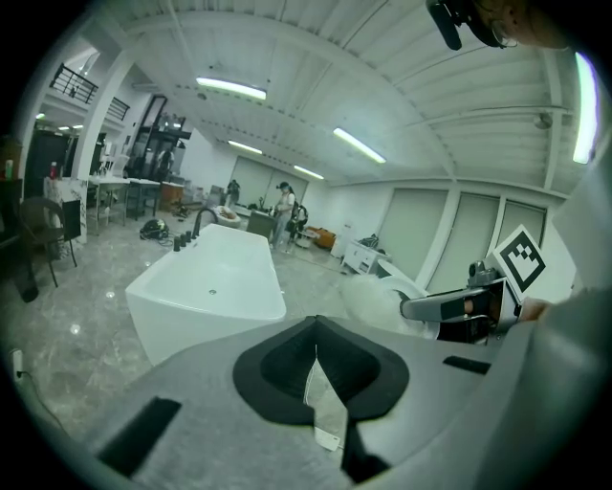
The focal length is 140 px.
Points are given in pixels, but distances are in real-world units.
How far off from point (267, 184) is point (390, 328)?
6.122m

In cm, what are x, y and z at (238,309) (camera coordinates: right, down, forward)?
(-62.4, 54.4, 111.4)

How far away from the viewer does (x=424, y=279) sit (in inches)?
92.59

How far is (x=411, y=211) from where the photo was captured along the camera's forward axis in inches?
117.03

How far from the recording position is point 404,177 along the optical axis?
3.133 meters

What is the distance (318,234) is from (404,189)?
10.106 feet

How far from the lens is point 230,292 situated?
1274 mm

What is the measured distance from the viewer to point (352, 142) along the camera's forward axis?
2232 mm

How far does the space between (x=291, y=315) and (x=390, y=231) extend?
10.434 ft

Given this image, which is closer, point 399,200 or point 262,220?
point 262,220

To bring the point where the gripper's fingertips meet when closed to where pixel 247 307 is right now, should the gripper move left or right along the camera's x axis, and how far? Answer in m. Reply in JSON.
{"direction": "left", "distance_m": 0.565}

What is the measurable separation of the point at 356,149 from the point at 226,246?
3.391 meters

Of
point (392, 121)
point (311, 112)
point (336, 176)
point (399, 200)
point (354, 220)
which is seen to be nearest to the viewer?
point (392, 121)

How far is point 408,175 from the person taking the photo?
2964 mm

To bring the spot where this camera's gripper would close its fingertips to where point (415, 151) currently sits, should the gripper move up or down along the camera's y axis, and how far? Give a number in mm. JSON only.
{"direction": "up", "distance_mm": 1813}

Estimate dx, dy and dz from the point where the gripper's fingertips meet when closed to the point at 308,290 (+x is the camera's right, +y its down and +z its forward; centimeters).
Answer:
(-4.8, 60.0, 198.5)

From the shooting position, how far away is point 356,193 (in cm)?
487.2

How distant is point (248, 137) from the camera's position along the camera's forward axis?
398.4 cm

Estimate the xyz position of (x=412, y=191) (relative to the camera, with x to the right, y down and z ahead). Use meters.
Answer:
(2.495, -1.347, 3.014)

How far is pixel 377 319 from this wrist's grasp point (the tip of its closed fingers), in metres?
0.112

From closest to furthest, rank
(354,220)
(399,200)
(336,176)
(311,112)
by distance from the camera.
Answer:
(311,112) → (399,200) → (354,220) → (336,176)

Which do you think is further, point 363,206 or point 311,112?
point 363,206

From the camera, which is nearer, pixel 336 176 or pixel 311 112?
pixel 311 112

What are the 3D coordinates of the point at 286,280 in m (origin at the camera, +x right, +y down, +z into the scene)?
(-0.374, 0.522, 2.142)

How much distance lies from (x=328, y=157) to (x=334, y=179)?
1.754m

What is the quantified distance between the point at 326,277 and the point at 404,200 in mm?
2728

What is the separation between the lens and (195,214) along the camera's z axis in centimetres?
369.4
